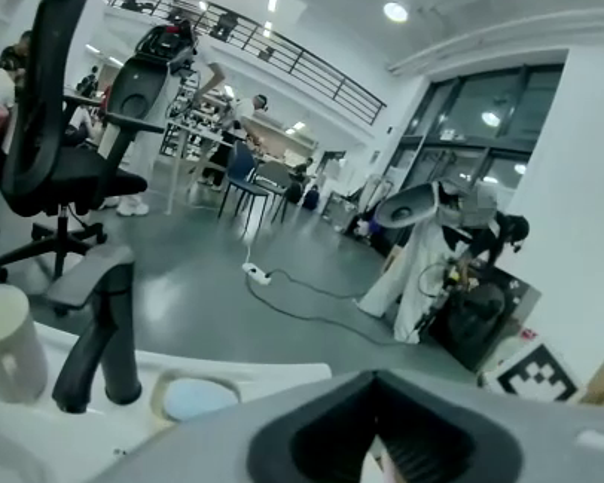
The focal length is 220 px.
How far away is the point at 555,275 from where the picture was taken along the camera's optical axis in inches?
48.12

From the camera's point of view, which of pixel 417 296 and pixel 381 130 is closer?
pixel 417 296

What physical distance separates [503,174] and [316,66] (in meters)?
4.868

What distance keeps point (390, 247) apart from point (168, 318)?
367.1 centimetres

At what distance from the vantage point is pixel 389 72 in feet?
16.575

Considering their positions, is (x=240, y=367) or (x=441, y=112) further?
(x=441, y=112)

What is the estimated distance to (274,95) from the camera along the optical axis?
516.3 centimetres

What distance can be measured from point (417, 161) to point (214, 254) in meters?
4.110

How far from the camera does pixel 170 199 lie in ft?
6.323

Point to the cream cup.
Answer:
(5,342)

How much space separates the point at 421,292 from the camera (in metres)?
1.334

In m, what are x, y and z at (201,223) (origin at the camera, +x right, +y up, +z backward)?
(-0.915, 0.166, -2.084)

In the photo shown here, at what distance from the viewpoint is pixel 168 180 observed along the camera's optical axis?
2893 millimetres

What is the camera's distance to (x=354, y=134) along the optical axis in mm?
5461

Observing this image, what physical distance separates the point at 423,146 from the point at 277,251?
12.300 feet

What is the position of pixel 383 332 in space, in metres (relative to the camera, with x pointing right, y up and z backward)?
(0.567, -0.668, -1.479)

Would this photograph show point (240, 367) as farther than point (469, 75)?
No

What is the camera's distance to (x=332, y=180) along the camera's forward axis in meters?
5.862
